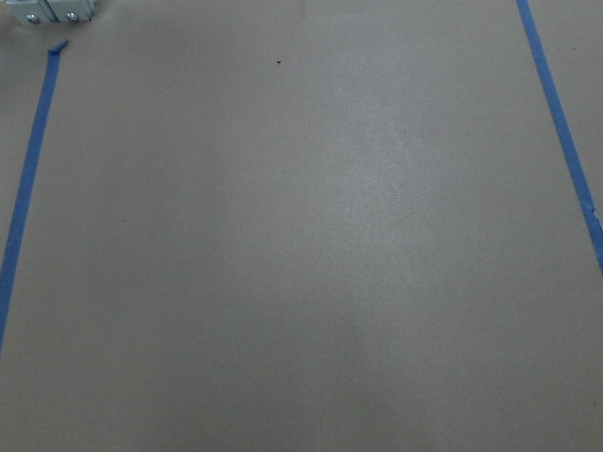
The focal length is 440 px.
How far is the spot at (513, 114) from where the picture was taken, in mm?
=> 339
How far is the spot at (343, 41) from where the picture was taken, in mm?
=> 368
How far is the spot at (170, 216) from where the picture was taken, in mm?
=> 304
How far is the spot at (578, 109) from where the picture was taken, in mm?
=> 341
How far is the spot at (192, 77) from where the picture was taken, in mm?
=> 353
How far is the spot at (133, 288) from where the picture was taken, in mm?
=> 282
